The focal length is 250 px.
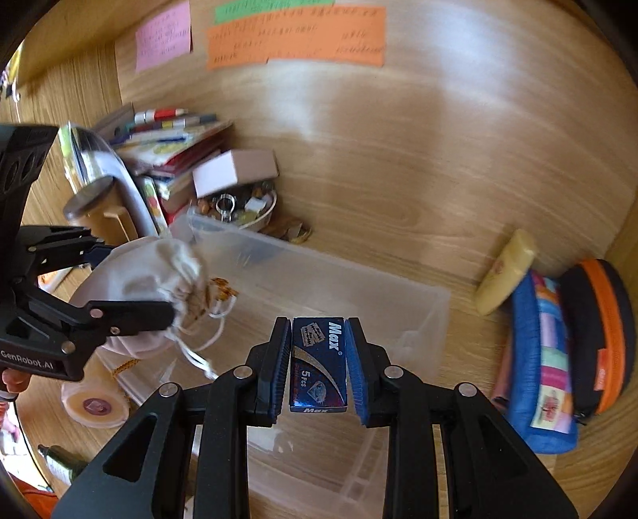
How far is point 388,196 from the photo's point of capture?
9.87 inches

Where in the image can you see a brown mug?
[98, 207]

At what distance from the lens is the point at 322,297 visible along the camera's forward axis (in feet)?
0.726

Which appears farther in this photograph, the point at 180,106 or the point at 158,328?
the point at 180,106

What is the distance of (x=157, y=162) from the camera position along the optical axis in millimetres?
197

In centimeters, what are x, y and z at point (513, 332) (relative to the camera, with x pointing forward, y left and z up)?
(17.2, -19.0, -6.4)

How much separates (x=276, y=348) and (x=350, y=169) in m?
0.212

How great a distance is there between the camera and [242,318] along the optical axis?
0.234 metres

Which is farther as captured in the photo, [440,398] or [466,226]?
[466,226]

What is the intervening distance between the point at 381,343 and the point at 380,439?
0.296ft

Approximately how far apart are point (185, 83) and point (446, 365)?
46.4 centimetres

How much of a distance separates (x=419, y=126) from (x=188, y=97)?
0.994ft

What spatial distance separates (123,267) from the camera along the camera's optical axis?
4.32 inches

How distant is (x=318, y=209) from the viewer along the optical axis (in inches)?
11.84

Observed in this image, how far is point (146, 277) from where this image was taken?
0.377 ft

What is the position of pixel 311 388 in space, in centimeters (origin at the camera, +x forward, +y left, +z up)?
(10.3, 0.2, -5.6)

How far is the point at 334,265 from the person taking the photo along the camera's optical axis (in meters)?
0.186
